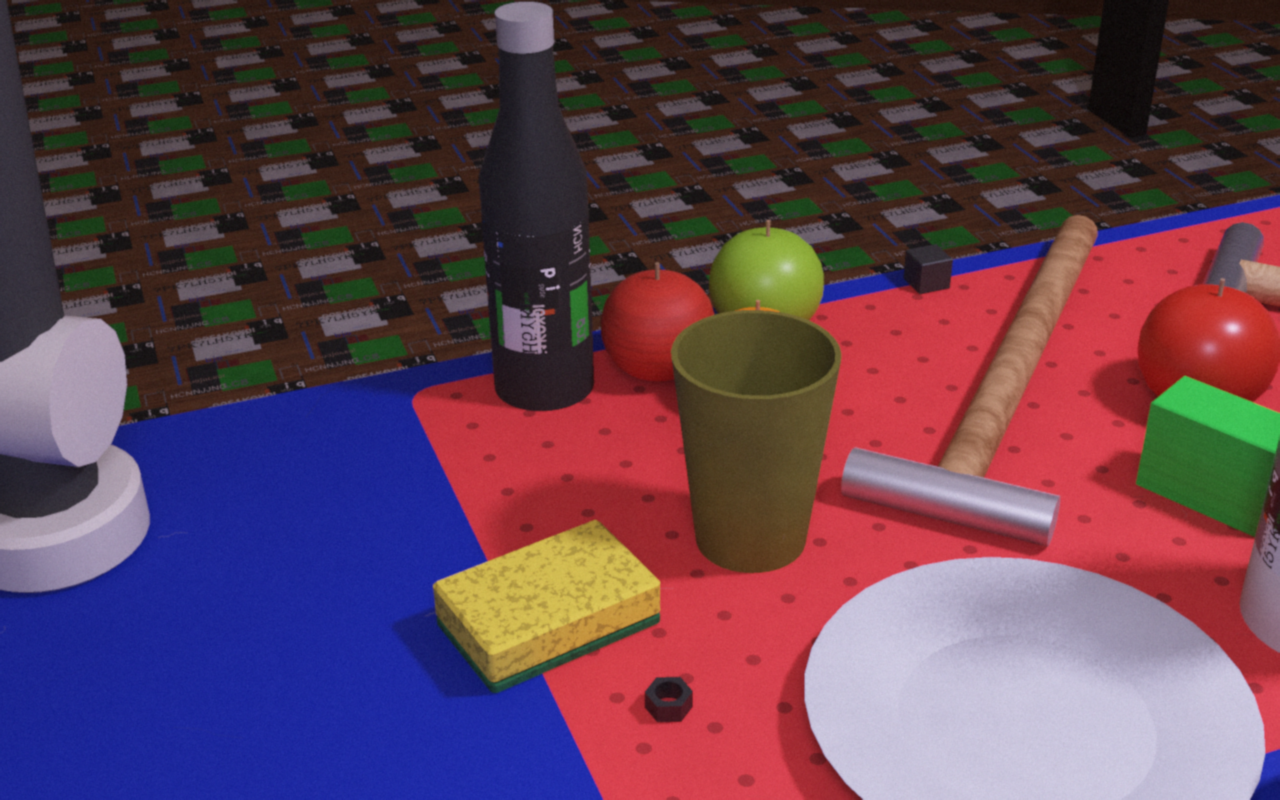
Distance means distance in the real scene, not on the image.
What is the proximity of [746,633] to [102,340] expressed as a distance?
34.8cm

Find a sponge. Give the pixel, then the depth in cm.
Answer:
(546, 605), 76.4 cm

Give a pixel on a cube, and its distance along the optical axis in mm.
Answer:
(928,269), 1050 mm

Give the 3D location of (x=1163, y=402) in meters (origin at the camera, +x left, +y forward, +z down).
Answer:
(-0.274, 0.851, 0.001)

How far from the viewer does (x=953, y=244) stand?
2.397m

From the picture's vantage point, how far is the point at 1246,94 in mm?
2847

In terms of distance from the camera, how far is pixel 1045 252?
3.627 feet

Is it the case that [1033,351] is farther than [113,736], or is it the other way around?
[1033,351]

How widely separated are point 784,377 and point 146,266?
174.9 cm

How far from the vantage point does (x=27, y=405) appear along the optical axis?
30.06 inches

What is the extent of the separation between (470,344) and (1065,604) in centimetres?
147.2

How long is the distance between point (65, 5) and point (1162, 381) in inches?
115.16

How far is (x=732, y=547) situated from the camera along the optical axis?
81.5cm

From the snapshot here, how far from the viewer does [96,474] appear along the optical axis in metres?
0.836

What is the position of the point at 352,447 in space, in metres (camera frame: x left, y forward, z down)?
(0.163, 0.923, 0.027)

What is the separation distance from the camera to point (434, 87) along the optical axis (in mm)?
2927

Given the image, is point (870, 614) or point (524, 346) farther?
point (524, 346)

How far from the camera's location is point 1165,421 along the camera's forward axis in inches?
33.49
